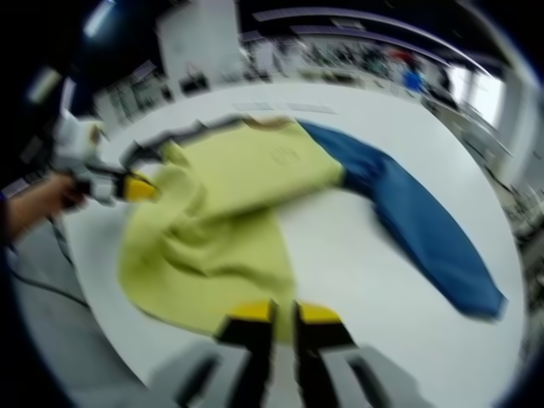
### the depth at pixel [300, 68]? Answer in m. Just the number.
1.714

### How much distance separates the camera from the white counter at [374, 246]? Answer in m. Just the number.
0.145

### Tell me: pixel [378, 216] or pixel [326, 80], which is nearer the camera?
pixel [378, 216]

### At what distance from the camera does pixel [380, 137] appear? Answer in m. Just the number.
0.284

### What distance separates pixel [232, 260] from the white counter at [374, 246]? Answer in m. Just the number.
0.124

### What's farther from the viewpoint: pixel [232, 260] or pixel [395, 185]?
pixel [395, 185]

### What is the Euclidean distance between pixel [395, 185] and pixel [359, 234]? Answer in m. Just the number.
0.073

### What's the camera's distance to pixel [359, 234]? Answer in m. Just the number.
0.154

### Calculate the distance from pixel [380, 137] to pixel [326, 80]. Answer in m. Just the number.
4.871

